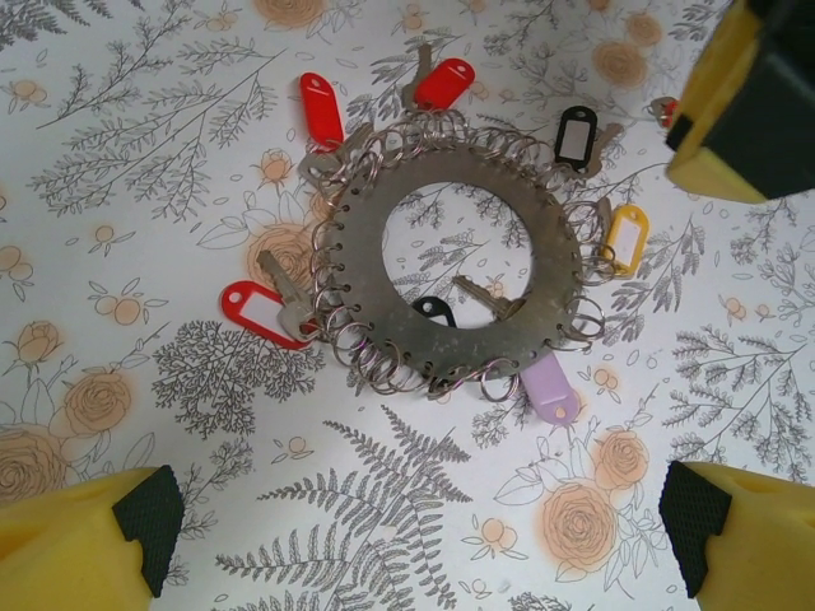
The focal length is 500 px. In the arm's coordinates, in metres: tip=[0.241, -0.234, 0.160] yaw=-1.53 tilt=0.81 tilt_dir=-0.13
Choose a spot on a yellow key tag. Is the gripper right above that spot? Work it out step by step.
Yellow key tag: at (629, 228)
Where the gripper would land: (367, 485)
Offset right in the picture ≈ 0.152 m
Offset up in the picture ≈ 0.140 m
Picture right, in the arm's axes = (cos(yaw), sin(yaw)) = (cos(-1.53), sin(-1.53)) = (0.041, -0.999)
Picture up, in the arm's axes = (-sin(yaw), cos(yaw)) = (0.999, 0.041)
Move = offset right × picture right + offset up × picture up = 0.152 × (0.041, -0.999) + 0.140 × (0.999, 0.041) = (0.146, -0.146) m
Goal = tip + move = (0.241, -0.234) + (0.146, -0.146) = (0.387, -0.380) m
Length of the move = √(0.146² + (-0.146)²) = 0.206 m
Lined up (within 0.02 m)? 0.206 ≥ 0.02, so no
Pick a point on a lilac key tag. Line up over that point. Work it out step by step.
Lilac key tag: at (553, 397)
Where the gripper would land: (367, 485)
Offset right in the picture ≈ 0.090 m
Offset up in the picture ≈ 0.039 m
Picture right, in the arm's axes = (cos(yaw), sin(yaw)) = (cos(-1.53), sin(-1.53)) = (0.041, -0.999)
Picture up, in the arm's axes = (-sin(yaw), cos(yaw)) = (0.999, 0.041)
Move = offset right × picture right + offset up × picture up = 0.090 × (0.041, -0.999) + 0.039 × (0.999, 0.041) = (0.043, -0.088) m
Goal = tip + move = (0.241, -0.234) + (0.043, -0.088) = (0.284, -0.322) m
Length of the move = √(0.043² + (-0.088)²) = 0.098 m
Lined up before moving (within 0.02 m)? 0.098 ≥ 0.02, so no
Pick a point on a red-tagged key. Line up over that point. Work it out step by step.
Red-tagged key: at (448, 82)
Where the gripper would land: (367, 485)
Offset right in the picture ≈ 0.043 m
Offset up in the picture ≈ 0.225 m
Picture right, in the arm's axes = (cos(yaw), sin(yaw)) = (cos(-1.53), sin(-1.53)) = (0.041, -0.999)
Picture up, in the arm's axes = (-sin(yaw), cos(yaw)) = (0.999, 0.041)
Move = offset right × picture right + offset up × picture up = 0.043 × (0.041, -0.999) + 0.225 × (0.999, 0.041) = (0.227, -0.034) m
Goal = tip + move = (0.241, -0.234) + (0.227, -0.034) = (0.468, -0.268) m
Length of the move = √(0.227² + (-0.034)²) = 0.230 m
Lined up before moving (within 0.02 m)? 0.230 ≥ 0.02, so no
